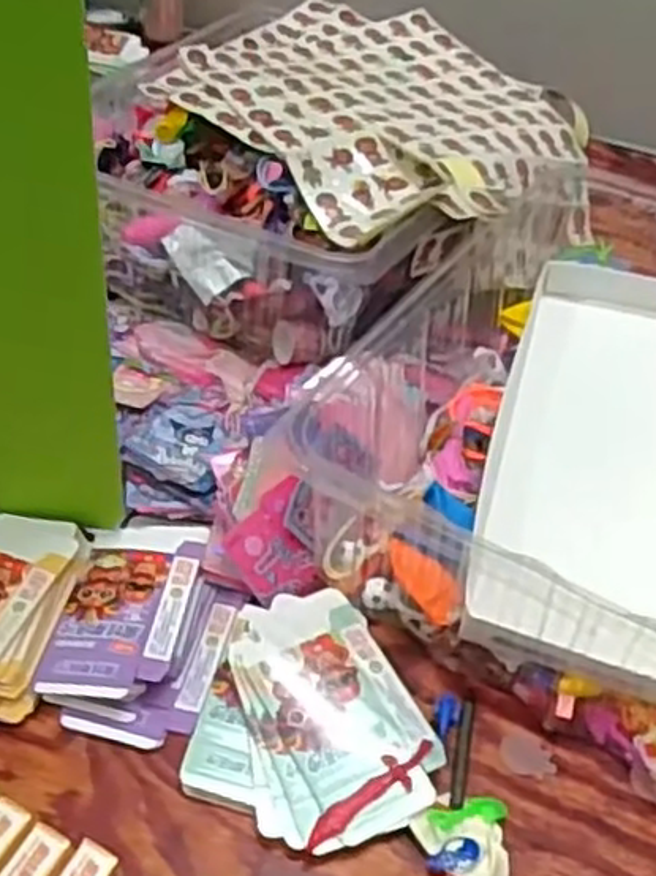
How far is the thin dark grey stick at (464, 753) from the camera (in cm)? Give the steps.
Edges: (467, 699), (456, 807)
Physical span ≈ 6.6 cm
Span in the image = √((467 − 456)² + (807 − 699)²) = 109 px
Focal length ≈ 1020 px
Depth = focal length × physical span / span in the image = 1020 × 6.6 / 109 = 61.8 cm
